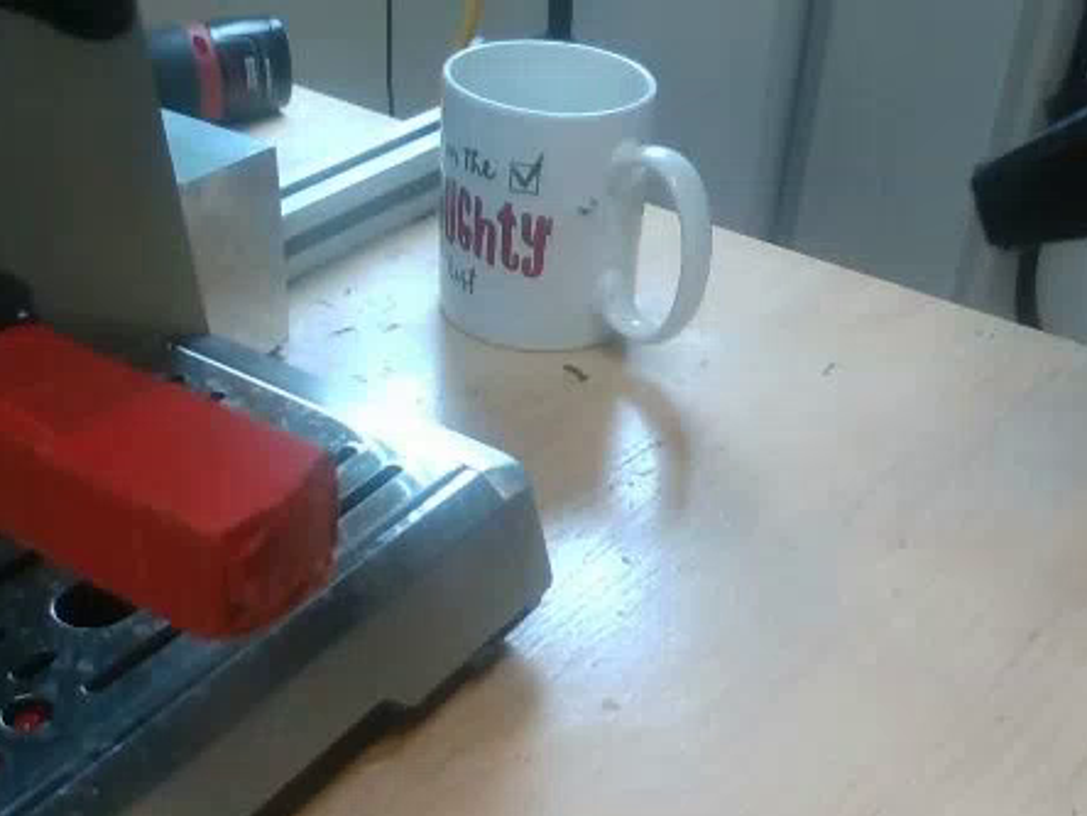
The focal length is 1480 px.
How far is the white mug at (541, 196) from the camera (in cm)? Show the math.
Physical size ≈ 10.1 cm
Opposite edges: (444, 196), (706, 196)
Apparent size = 706 - 444 = 262 px
Distance = focal length × physical size / apparent size = 1480 × 10.1 / 262 = 57.1 cm
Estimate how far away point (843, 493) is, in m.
0.53
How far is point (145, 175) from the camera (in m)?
0.41
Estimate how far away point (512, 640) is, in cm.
44.6
